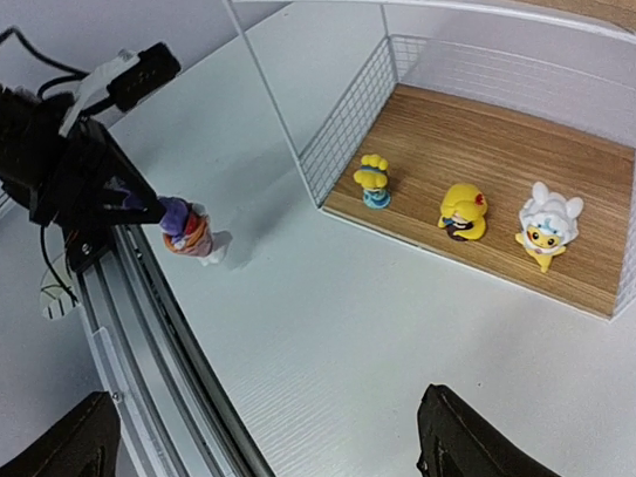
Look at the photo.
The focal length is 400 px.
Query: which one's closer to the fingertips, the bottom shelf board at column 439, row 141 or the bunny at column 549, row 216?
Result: The bunny
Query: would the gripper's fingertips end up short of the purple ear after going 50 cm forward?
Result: No
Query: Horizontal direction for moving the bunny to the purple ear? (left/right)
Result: Left
